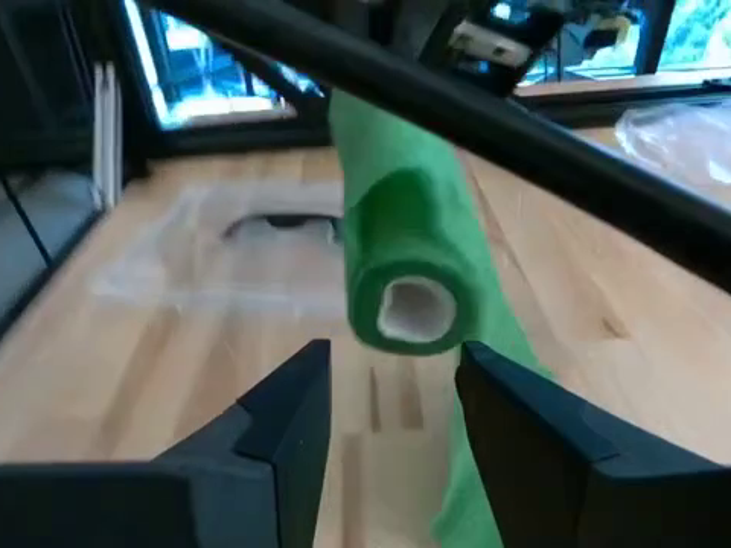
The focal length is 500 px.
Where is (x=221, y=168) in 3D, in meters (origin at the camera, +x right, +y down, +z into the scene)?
(-0.158, -0.116, 0.538)

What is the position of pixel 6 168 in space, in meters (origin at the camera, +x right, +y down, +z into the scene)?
(-0.429, -0.127, 0.574)

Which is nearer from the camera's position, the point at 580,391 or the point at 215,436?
the point at 215,436

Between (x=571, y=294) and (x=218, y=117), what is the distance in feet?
1.540

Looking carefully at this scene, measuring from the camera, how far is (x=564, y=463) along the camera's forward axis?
6.4 centimetres

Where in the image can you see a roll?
(407, 289)

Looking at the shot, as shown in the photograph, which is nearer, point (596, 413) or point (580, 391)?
point (596, 413)

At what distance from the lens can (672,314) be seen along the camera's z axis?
30.8cm

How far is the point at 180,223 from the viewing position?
0.437 m

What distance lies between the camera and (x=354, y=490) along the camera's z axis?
0.225m

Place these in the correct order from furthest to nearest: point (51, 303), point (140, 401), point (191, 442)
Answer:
point (51, 303) → point (140, 401) → point (191, 442)

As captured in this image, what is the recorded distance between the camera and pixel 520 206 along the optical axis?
429 millimetres

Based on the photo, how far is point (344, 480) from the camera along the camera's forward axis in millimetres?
230

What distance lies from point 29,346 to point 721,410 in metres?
0.408

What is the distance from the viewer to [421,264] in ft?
0.365

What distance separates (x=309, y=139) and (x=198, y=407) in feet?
1.226

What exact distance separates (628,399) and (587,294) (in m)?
0.088

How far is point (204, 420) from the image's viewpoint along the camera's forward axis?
262 millimetres
